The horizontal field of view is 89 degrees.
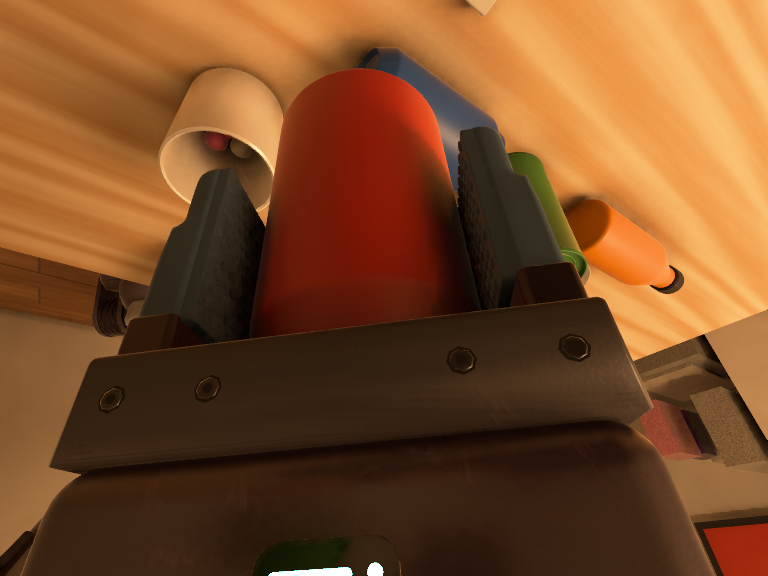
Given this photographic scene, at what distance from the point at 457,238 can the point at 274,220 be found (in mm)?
52

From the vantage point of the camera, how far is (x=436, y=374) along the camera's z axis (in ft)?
0.21

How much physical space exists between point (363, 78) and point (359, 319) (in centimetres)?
9.3

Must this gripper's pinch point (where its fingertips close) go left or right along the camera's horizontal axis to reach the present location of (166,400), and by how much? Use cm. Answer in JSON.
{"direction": "left", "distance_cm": 2.8}

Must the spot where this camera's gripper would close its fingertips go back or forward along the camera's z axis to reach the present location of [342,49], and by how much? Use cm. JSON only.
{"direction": "forward", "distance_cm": 15.5}

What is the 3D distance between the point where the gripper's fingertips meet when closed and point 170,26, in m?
0.24

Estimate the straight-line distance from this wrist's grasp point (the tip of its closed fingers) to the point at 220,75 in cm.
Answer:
21.9

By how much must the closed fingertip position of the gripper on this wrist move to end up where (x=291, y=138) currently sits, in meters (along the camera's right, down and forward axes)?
(-0.022, -0.020, 0.002)

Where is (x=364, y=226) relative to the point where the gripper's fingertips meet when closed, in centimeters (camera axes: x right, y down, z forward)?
(0.4, 1.5, -3.3)

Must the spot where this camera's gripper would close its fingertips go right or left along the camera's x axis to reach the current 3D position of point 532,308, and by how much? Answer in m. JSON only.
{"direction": "right", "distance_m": 0.034}

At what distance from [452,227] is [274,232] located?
0.05 m

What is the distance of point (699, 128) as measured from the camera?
13.96 inches

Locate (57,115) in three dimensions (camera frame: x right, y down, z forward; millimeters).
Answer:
(-257, -136, 309)

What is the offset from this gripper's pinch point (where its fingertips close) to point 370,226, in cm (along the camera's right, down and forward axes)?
(0.6, 1.5, -3.3)

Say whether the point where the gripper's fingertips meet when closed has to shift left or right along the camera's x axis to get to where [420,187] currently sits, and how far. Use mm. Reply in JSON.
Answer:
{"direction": "right", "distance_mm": 19}

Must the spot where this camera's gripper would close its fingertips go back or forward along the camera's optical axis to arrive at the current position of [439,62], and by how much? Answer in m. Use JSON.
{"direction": "forward", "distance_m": 0.166}

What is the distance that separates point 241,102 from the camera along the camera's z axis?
265 millimetres

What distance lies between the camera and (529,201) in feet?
0.29

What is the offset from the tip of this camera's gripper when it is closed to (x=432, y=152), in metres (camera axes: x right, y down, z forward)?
(0.025, -0.014, -0.001)

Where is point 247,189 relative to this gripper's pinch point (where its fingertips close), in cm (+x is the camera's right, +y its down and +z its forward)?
(-9.9, -4.9, 18.5)
